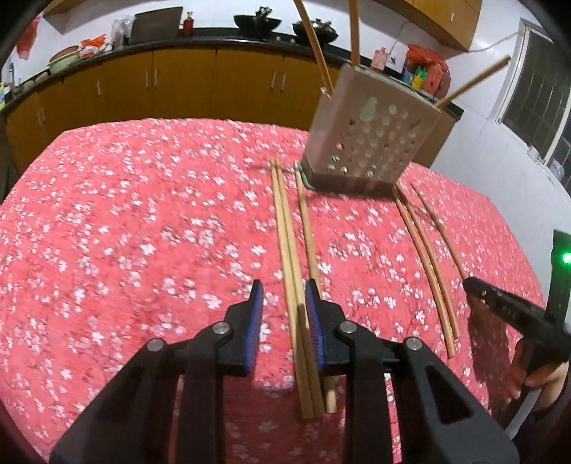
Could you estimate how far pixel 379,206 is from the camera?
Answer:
From where the picture was taken, pixel 379,206 is about 255 mm away.
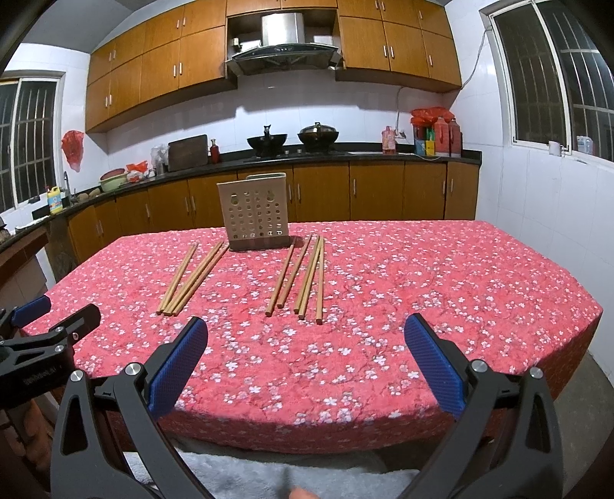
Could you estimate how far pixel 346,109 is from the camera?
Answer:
From where the picture was taken, pixel 346,109 is about 1812 mm away.
